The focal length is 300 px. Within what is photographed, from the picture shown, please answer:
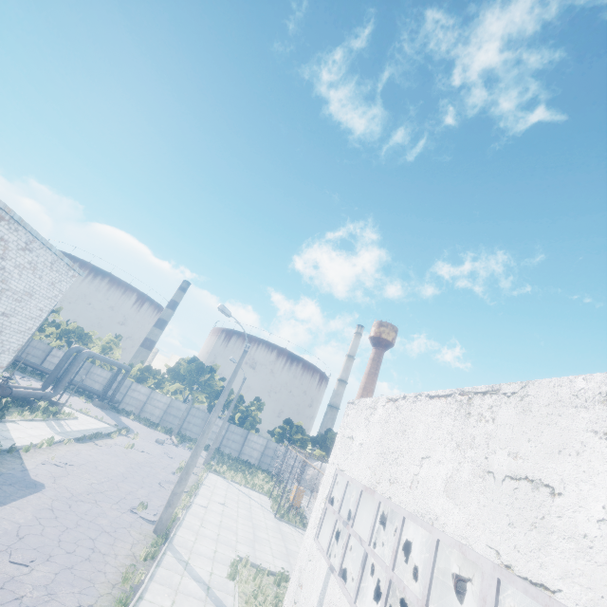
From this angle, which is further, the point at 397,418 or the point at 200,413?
the point at 200,413

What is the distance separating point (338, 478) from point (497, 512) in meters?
7.97

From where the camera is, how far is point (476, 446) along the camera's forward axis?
5.72 meters

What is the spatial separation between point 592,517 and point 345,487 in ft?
26.6

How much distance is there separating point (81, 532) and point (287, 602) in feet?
25.4

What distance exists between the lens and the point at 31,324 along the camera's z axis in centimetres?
2559

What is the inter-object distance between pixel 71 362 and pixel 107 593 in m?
24.7

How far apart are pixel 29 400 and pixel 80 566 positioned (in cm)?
1997

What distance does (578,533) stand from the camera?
366 centimetres

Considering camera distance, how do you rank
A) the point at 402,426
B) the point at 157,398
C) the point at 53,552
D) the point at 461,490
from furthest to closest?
the point at 157,398 → the point at 53,552 → the point at 402,426 → the point at 461,490

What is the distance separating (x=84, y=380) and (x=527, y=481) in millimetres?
49372

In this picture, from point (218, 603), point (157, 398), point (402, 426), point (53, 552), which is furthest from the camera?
point (157, 398)

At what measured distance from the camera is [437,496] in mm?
6117

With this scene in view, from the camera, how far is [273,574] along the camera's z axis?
44.7 ft

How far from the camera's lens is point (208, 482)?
24.0 m

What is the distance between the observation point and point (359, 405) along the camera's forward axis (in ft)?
40.7

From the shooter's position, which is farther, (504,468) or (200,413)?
(200,413)

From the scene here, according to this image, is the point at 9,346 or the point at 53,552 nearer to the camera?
the point at 53,552

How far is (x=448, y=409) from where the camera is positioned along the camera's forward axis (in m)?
6.98

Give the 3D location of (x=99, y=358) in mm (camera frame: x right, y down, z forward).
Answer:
(-19824, 5382, 29438)

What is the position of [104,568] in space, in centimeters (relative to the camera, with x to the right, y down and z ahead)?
(-619, 826, 945)

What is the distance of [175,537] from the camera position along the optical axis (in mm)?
13266

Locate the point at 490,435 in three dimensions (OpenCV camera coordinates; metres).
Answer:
(3.40, 2.40, 5.51)
